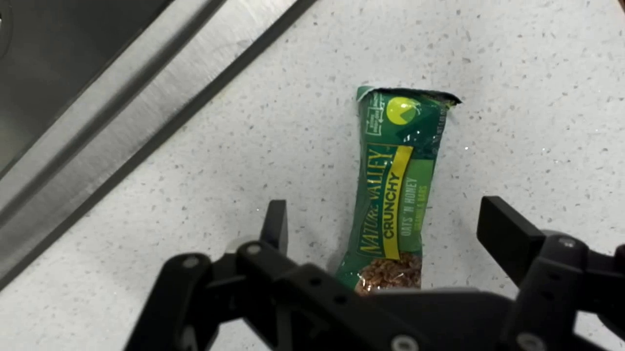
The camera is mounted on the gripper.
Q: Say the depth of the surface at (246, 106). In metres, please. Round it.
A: 0.20m or so.
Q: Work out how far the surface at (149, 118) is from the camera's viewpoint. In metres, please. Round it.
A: About 0.20m from the camera.
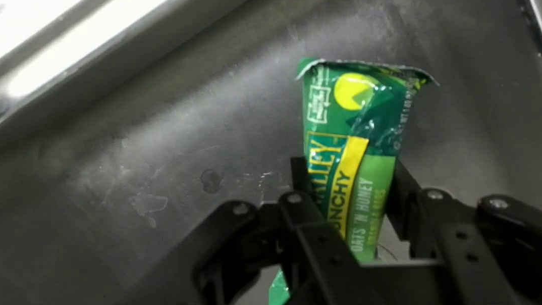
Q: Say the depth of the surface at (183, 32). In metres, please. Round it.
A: 0.24m or so.
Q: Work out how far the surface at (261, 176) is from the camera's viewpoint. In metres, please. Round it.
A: About 0.34m from the camera.
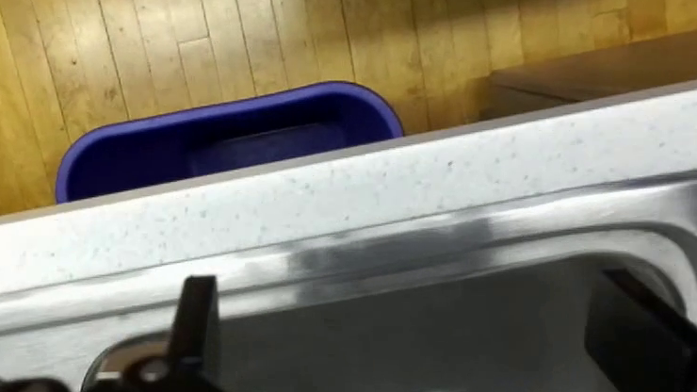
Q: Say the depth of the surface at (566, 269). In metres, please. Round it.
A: 0.41m or so.
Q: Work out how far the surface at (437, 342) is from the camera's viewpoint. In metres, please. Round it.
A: About 0.53m from the camera.
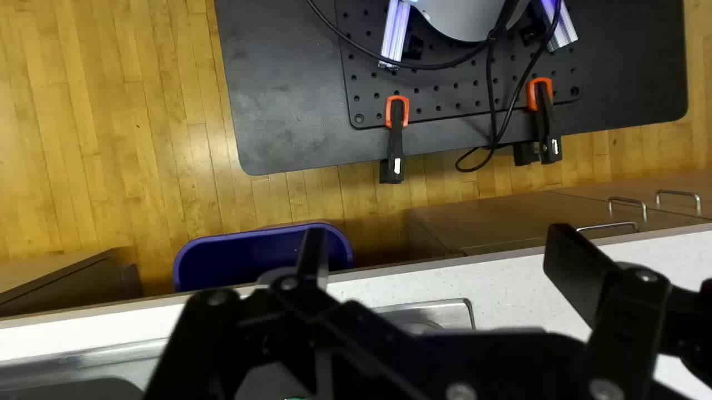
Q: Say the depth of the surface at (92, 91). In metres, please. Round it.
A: 1.30m or so.
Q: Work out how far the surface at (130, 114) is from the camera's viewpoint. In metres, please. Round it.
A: About 1.31m from the camera.
